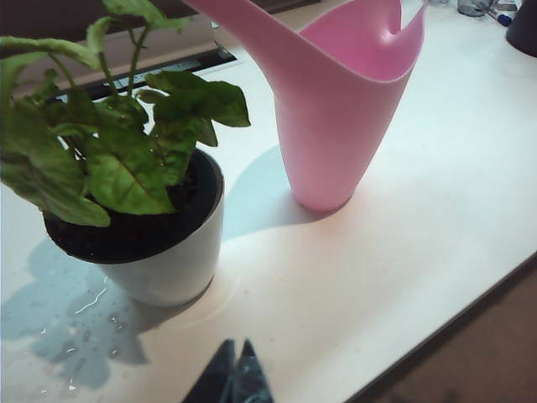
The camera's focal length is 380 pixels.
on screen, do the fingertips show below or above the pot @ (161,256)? below
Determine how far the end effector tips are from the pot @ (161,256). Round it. ~20 cm
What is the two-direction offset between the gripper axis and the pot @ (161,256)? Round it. 8 cm left, then 9 cm down
